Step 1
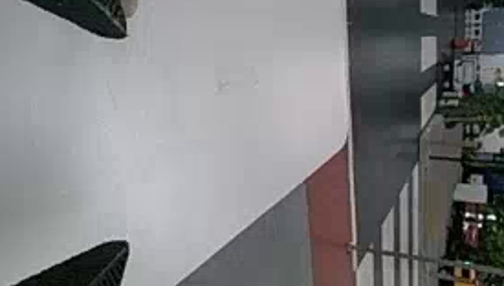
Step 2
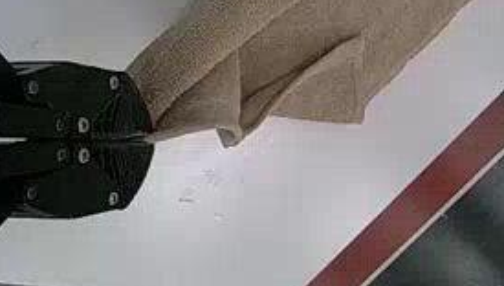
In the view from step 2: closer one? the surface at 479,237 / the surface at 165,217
The surface at 165,217 is closer.

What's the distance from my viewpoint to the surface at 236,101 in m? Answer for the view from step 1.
0.36 m, roughly.

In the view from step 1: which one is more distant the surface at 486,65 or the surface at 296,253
The surface at 486,65 is the farther one.

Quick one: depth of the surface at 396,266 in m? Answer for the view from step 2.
About 3.13 m from the camera.

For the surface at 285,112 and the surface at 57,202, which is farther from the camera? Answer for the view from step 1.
The surface at 285,112, I'd say.

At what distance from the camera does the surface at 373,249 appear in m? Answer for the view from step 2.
Maybe 2.70 m.

